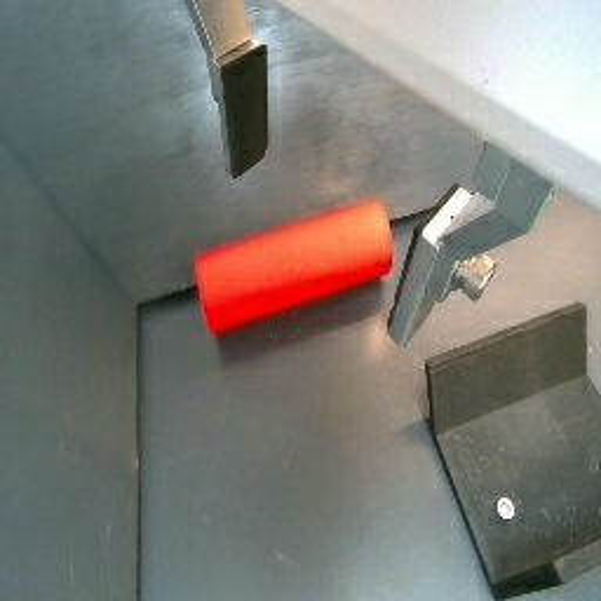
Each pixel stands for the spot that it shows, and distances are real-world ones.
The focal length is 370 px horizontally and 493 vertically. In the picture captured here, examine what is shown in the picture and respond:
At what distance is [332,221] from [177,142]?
0.138 m

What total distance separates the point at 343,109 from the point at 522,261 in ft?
0.609

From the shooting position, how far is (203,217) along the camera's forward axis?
1.024 feet

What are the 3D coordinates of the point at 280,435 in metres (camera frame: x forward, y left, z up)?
(0.265, 0.009, -0.072)

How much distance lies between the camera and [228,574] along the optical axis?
0.228 meters

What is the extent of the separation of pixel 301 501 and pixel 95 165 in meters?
0.252

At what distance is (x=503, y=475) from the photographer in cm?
23.6

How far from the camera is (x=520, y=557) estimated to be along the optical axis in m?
0.216

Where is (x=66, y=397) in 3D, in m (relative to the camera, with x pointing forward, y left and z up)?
(0.237, 0.147, -0.046)

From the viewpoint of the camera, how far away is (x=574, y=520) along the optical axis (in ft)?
0.731

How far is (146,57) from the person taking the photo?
0.291 metres

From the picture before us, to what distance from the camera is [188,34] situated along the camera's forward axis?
294 millimetres

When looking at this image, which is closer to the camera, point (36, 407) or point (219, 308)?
point (36, 407)

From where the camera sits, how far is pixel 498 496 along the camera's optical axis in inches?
9.11

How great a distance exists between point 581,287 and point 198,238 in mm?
323

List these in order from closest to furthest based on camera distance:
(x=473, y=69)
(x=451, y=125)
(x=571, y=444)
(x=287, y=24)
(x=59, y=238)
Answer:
(x=473, y=69)
(x=571, y=444)
(x=59, y=238)
(x=287, y=24)
(x=451, y=125)

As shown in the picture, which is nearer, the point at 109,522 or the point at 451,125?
the point at 109,522

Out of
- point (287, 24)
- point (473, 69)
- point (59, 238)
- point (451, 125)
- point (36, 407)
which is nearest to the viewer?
point (473, 69)

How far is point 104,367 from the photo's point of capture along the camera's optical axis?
10.48 inches

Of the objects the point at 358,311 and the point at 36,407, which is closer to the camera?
the point at 36,407

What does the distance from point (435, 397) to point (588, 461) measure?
10.1 centimetres

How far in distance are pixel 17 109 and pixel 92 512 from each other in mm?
236

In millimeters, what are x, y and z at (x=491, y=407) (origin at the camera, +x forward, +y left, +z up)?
(255, -139, -55)
